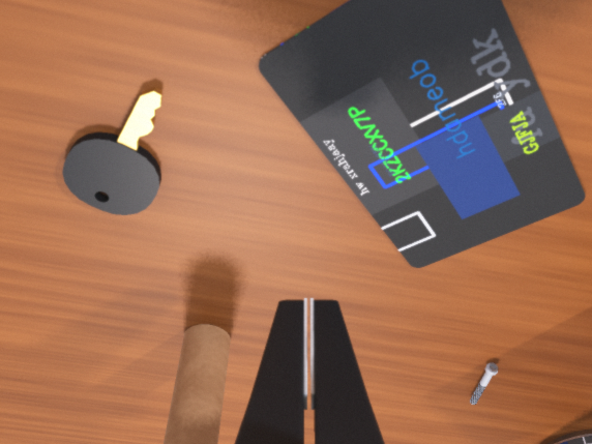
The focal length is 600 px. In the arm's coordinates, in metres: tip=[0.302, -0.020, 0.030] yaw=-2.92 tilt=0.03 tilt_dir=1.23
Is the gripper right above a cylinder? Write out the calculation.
Cylinder: at (197, 402)
Where the gripper would land: (310, 192)
Error right in the image ≈ -0.036 m
Error up in the image ≈ -0.062 m
Image right, in the arm's axes = (cos(yaw), sin(yaw)) = (cos(-2.92), sin(-2.92)) = (-0.976, -0.220)
Image up, in the arm's axes = (-sin(yaw), cos(yaw)) = (0.220, -0.976)
Move = error right × image right + error up × image up = -0.036 × (-0.976, -0.220) + (-0.062) × (0.220, -0.976) = (0.021, 0.068) m
Target = tip + move = (0.302, -0.020) + (0.021, 0.068) = (0.323, 0.048) m
Distance to move = √(0.021² + 0.068²) = 0.071 m
Lined up (within 0.02 m)? 0.071 ≥ 0.02, so no
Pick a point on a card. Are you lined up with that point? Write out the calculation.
Card: at (428, 113)
Where the gripper would land: (310, 192)
Error right in the image ≈ 0.030 m
Error up in the image ≈ 0.026 m
Image right, in the arm's axes = (cos(yaw), sin(yaw)) = (cos(-2.92), sin(-2.92)) = (-0.976, -0.220)
Image up, in the arm's axes = (-sin(yaw), cos(yaw)) = (0.220, -0.976)
Move = error right × image right + error up × image up = 0.030 × (-0.976, -0.220) + 0.026 × (0.220, -0.976) = (-0.024, -0.032) m
Target = tip + move = (0.302, -0.020) + (-0.024, -0.032) = (0.278, -0.052) m
Distance to move = √((-0.024)² + (-0.032)²) = 0.040 m
Lined up (within 0.02 m)? 0.040 ≥ 0.02, so no
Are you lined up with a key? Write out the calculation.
Key: at (117, 164)
Where the gripper would land: (310, 192)
Error right in the image ≈ -0.051 m
Error up in the image ≈ 0.013 m
Image right, in the arm's axes = (cos(yaw), sin(yaw)) = (cos(-2.92), sin(-2.92)) = (-0.976, -0.220)
Image up, in the arm's axes = (-sin(yaw), cos(yaw)) = (0.220, -0.976)
Move = error right × image right + error up × image up = -0.051 × (-0.976, -0.220) + 0.013 × (0.220, -0.976) = (0.053, -0.001) m
Target = tip + move = (0.302, -0.020) + (0.053, -0.001) = (0.355, -0.021) m
Distance to move = √(0.053² + (-0.001)²) = 0.053 m
Lined up (within 0.02 m)? 0.053 ≥ 0.02, so no
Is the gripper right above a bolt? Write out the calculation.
Bolt: at (484, 382)
Where the gripper would land: (310, 192)
Error right in the image ≈ 0.067 m
Error up in the image ≈ -0.093 m
Image right, in the arm's axes = (cos(yaw), sin(yaw)) = (cos(-2.92), sin(-2.92)) = (-0.976, -0.220)
Image up, in the arm's axes = (-sin(yaw), cos(yaw)) = (0.220, -0.976)
Move = error right × image right + error up × image up = 0.067 × (-0.976, -0.220) + (-0.093) × (0.220, -0.976) = (-0.086, 0.076) m
Target = tip + move = (0.302, -0.020) + (-0.086, 0.076) = (0.216, 0.056) m
Distance to move = √((-0.086)² + 0.076²) = 0.115 m
Lined up (within 0.02 m)? 0.115 ≥ 0.02, so no
